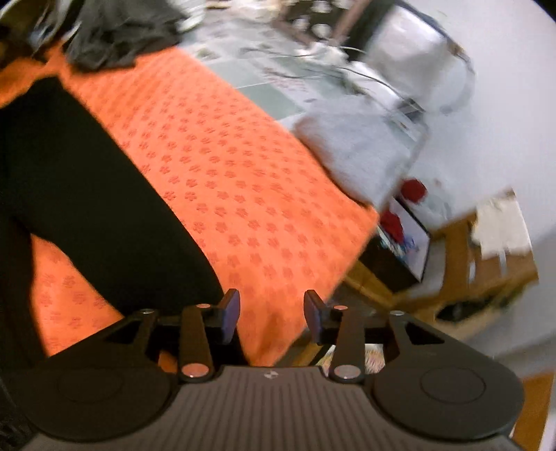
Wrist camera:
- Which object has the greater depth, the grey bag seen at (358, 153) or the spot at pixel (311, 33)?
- The spot at pixel (311, 33).
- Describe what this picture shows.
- A black gripper is held over an orange textured cloth with dark clothing on it, next to a greyish plastic-looking bundle and some wooden furniture.
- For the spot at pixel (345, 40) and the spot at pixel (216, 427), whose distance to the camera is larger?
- The spot at pixel (345, 40).
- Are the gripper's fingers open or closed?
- Open
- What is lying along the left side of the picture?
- A black garment
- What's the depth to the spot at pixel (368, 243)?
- 28.0 inches.
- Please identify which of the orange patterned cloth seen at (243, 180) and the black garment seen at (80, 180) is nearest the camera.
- The black garment.
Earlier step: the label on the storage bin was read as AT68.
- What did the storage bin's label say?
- The storage bin's label said AT68.
